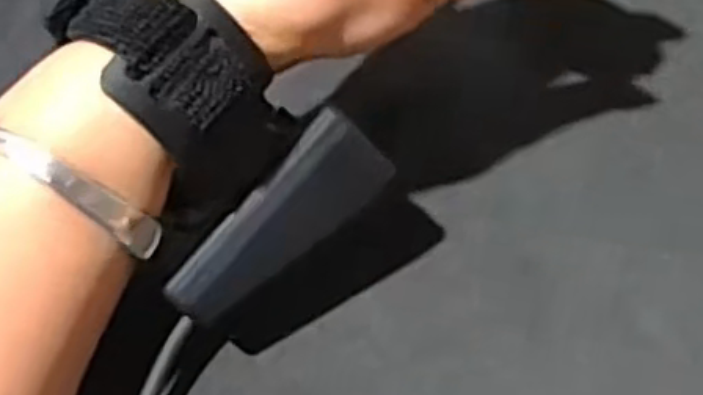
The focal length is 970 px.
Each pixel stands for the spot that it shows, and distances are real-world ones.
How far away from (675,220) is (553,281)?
54mm

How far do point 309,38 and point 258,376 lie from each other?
0.329 ft

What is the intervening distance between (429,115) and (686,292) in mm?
108

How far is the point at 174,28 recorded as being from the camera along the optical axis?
0.760 feet

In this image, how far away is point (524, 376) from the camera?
11.31 inches

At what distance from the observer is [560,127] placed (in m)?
0.355

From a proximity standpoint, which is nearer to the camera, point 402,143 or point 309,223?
point 309,223

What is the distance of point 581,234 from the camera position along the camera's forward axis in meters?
0.322

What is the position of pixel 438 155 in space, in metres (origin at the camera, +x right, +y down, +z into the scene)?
(0.031, -0.015, 0.340)

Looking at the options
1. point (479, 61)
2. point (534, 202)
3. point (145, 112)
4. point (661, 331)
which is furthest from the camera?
point (479, 61)

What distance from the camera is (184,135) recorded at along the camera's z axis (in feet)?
0.769

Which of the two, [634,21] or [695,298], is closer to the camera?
[695,298]

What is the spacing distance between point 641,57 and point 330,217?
171mm

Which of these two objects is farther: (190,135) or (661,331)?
(661,331)

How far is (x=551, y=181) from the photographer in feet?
1.105

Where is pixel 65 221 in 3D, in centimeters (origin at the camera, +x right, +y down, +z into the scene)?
(-6.7, 0.6, 23.3)

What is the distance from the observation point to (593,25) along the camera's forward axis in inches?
15.36

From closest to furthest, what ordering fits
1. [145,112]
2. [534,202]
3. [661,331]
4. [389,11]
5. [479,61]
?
[145,112]
[389,11]
[661,331]
[534,202]
[479,61]

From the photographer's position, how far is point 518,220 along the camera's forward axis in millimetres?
323

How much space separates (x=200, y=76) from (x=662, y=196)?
18.0 cm

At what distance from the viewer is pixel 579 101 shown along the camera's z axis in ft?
1.191

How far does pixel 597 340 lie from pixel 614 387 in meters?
0.016

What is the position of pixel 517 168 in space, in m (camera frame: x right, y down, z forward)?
(0.058, -0.010, 0.339)
